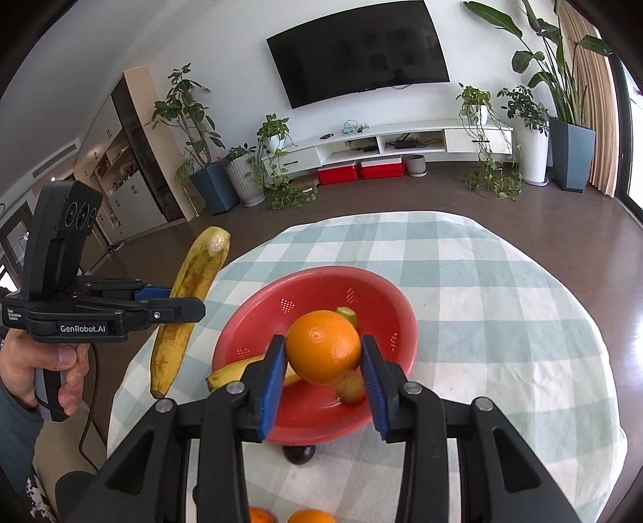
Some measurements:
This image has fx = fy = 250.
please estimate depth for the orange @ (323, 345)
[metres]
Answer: I'd estimate 0.099 m.
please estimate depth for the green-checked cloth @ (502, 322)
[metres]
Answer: I'd estimate 0.215 m.
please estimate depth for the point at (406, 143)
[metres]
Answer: I'd estimate 1.653 m.
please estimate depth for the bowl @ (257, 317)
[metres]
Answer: I'd estimate 0.275 m.
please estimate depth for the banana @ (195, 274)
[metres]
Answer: I'd estimate 0.157 m.
